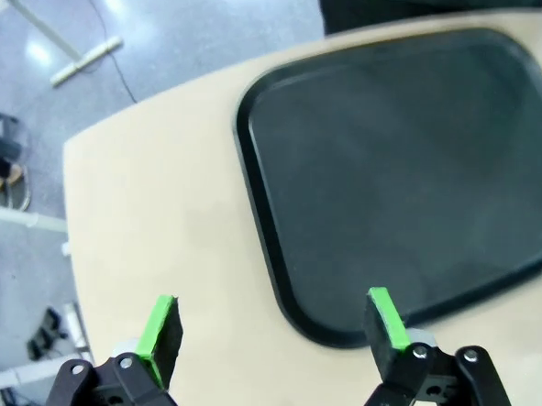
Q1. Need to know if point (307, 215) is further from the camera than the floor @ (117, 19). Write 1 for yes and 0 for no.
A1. 0

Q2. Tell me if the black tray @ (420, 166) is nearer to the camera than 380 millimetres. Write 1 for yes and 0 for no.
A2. 1

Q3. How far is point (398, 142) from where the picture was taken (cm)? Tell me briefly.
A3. The estimated depth of point (398, 142) from the camera is 27.8 centimetres.

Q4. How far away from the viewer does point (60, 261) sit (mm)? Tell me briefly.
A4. In camera coordinates, point (60, 261) has a depth of 1245 millimetres.

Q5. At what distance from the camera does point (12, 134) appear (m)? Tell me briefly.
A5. In camera coordinates, point (12, 134) has a depth of 1.487 metres.

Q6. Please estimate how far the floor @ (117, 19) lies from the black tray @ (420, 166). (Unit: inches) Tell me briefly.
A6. The estimated distance from the black tray @ (420, 166) to the floor @ (117, 19) is 73.3 inches.

